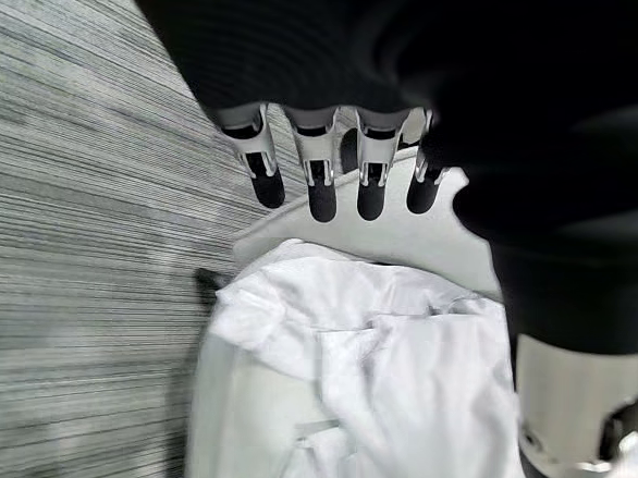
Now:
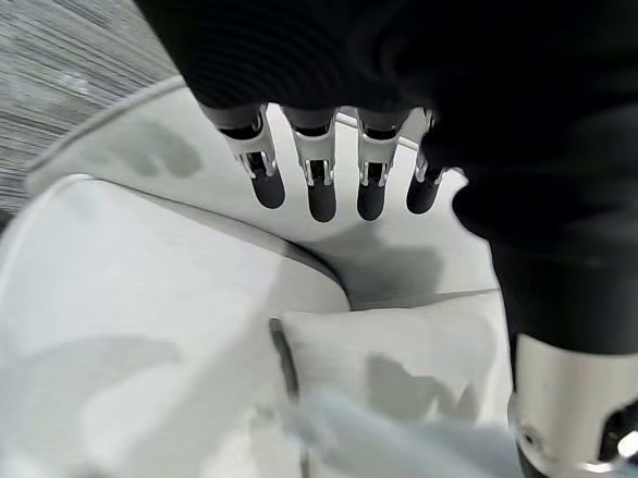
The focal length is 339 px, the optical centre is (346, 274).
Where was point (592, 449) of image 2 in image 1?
on the gripper
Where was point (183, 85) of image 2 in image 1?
[405, 158]
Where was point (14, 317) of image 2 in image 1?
[259, 361]
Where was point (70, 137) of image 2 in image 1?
[285, 209]
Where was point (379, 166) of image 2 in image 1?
on the gripper
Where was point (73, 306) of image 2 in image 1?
[301, 353]
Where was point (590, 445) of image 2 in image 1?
on the gripper
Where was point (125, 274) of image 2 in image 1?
[337, 325]
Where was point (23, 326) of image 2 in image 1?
[265, 369]
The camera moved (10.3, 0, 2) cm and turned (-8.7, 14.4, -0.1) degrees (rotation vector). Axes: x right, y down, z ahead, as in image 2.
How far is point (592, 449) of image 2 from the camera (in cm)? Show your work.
Match in image 1: it moves with the camera, so can't triangulate
Depth ≈ 7.1 cm
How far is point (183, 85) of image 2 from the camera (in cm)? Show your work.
Match in image 1: (405, 158)
Lens distortion: small
Corrected for the turn = (405, 158) rotated by (8.7, -14.4, 0.1) degrees = (320, 99)
Disparity in x = 320 - 183 = 137 px
Pixels from centre = 320 - 346 = -26 px
Depth = (focal length · move right - pixels from centre · move ahead) / disparity = (339 · 10.3 - (-26) · 2) / 137 = (3491.7 - (-52)) / 137 = 3543.7 / 137 = 25.9 cm
